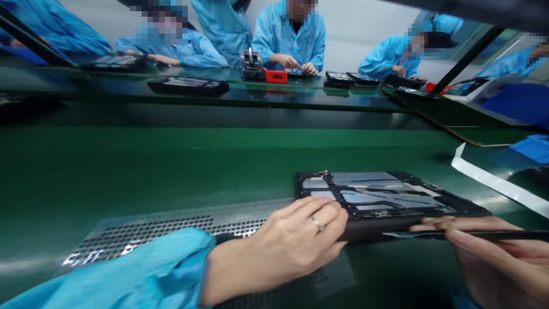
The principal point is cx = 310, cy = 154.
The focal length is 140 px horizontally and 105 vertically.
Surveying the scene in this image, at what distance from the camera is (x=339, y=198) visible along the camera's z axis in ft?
0.611

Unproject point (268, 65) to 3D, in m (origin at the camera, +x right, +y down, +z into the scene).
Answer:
(-0.287, -0.814, 0.942)

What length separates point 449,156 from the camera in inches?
16.81

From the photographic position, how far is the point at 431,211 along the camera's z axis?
169 mm

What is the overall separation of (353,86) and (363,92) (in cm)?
8.6

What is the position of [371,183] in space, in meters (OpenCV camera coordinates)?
(0.110, 0.068, 0.242)

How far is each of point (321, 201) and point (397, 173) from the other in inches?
9.27

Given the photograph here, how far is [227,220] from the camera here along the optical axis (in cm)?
21.3

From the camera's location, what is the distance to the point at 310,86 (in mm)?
867

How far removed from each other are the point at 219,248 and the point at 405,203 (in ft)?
0.716

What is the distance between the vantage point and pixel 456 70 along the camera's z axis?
0.807 m

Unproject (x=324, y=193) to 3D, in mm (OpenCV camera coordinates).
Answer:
(21, 76, 199)

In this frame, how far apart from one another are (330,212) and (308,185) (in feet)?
0.338

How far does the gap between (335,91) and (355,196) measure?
3.084 feet

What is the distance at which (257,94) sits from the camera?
0.861 metres

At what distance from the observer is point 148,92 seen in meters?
0.552

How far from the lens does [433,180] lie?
34.9 cm
